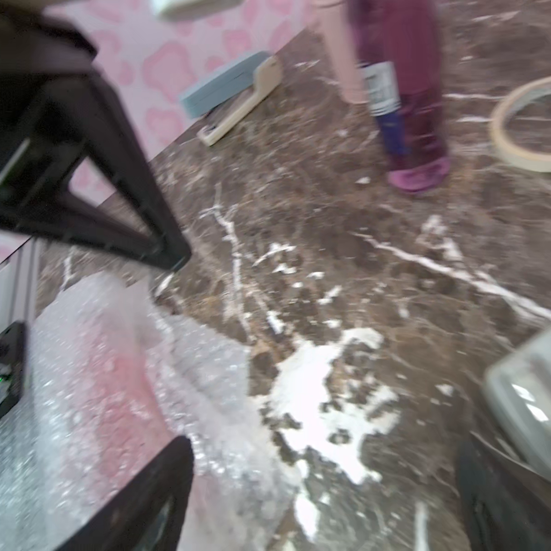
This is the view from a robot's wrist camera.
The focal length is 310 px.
The photo places the bottle at (x=396, y=37) at a depth of 17 centimeters.
The side-to-side move that centers the gripper on the bottle at (x=396, y=37) is 4 centimeters right.
The vertical component of the bottle at (x=396, y=37)'s offset from the gripper axis, in the wrist image, is 12 centimeters up.
